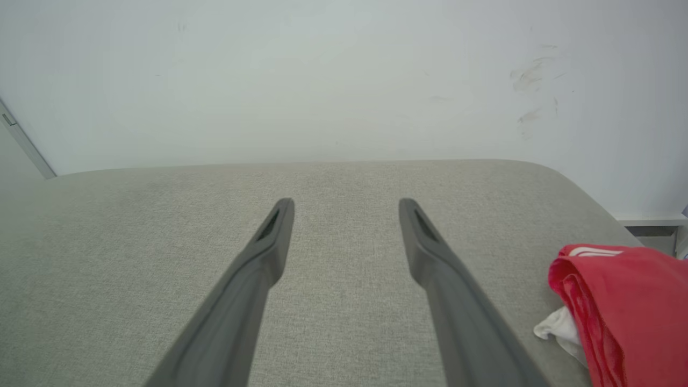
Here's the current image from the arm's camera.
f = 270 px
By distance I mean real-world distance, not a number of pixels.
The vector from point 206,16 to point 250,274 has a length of 26 in.
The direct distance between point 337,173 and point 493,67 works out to 16 in.
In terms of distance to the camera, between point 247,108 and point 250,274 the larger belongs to point 247,108.
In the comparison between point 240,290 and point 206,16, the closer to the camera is point 240,290.
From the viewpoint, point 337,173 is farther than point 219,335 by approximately 16 in.
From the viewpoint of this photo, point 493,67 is 21 in away.
